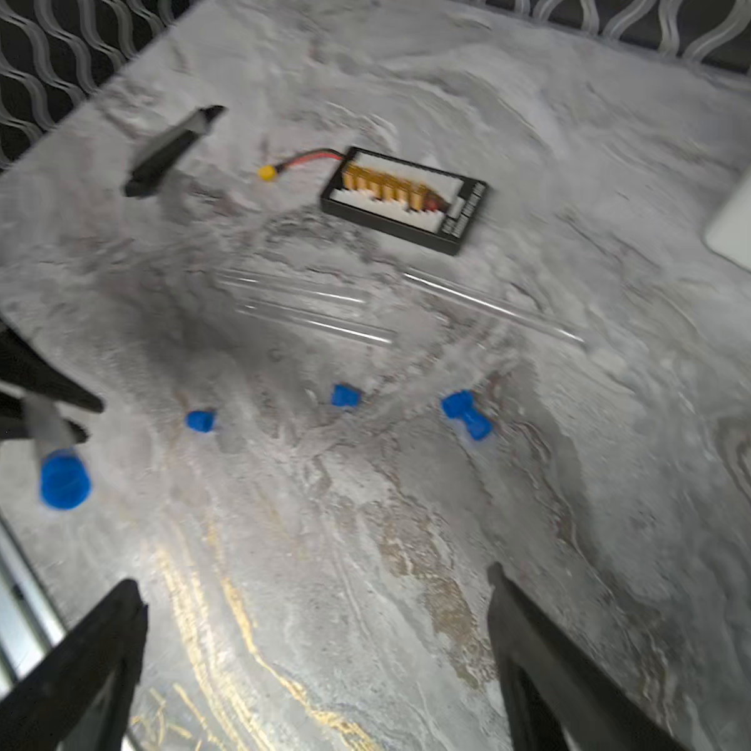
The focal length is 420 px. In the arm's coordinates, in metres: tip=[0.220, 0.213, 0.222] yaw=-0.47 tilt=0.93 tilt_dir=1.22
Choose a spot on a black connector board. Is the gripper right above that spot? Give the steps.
Black connector board: pixel (402, 198)
Going straight down, the gripper lands at: (373, 597)
Offset right in the picture ≈ 0.041 m
Offset up in the picture ≈ 0.307 m
Picture right, in the arm's axes = (cos(yaw), sin(yaw)) = (cos(-0.47), sin(-0.47)) = (0.892, -0.453)
Picture up, in the arm's axes = (-sin(yaw), cos(yaw)) = (0.453, 0.892)
Move = offset right × picture right + offset up × picture up = 0.041 × (0.892, -0.453) + 0.307 × (0.453, 0.892) = (0.176, 0.255) m
New position = tip + move = (0.220, 0.213) + (0.176, 0.255) = (0.396, 0.468) m
Length of the move = √(0.176² + 0.255²) = 0.310 m
Lined up (within 0.02 m)? 0.310 ≥ 0.02, so no
